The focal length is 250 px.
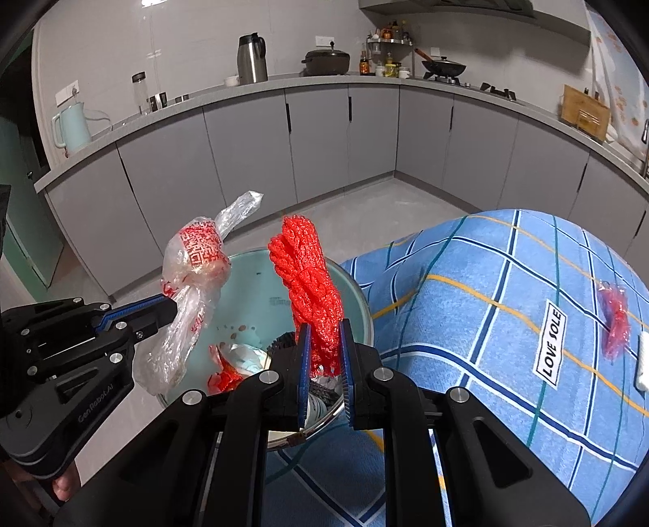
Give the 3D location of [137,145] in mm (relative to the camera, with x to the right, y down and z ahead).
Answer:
(-739, -484, 719)

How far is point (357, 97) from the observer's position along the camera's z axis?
1.206 m

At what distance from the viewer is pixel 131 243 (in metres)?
0.925

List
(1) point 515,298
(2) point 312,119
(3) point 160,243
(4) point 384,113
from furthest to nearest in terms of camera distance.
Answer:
(4) point 384,113 → (2) point 312,119 → (3) point 160,243 → (1) point 515,298

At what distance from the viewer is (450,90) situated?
1.033 meters

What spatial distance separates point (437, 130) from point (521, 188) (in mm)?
630

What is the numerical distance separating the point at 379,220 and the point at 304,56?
1.345 meters

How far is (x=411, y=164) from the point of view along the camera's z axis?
1602mm

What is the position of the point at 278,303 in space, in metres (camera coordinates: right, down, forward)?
(-0.060, 0.052, 0.345)

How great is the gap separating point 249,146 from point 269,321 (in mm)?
973

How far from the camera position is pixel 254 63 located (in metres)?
0.816

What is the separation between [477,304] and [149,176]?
1.151 m

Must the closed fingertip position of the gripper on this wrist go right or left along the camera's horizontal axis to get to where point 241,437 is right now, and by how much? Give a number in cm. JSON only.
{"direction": "left", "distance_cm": 2.1}

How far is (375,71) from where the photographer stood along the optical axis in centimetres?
147.0

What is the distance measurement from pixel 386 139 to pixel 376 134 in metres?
0.113

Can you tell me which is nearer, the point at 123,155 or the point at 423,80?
the point at 123,155

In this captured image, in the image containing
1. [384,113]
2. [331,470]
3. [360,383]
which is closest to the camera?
[360,383]

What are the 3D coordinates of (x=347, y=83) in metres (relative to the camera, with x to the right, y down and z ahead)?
(0.147, -1.009, 1.112)

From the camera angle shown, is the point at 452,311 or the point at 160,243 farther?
the point at 160,243

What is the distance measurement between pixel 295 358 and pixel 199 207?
46.34 inches

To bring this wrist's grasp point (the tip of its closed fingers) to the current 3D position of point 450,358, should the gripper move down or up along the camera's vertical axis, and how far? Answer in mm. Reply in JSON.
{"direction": "down", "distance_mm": 31}

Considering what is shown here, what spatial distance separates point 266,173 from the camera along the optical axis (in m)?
1.189

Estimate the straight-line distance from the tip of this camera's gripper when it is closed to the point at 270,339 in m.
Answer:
0.265

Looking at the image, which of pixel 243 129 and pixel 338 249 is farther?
pixel 338 249

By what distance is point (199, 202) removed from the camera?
41.54 inches

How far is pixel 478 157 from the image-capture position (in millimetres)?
1146

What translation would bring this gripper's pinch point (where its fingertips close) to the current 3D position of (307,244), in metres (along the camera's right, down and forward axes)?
(-0.010, -0.050, 0.035)
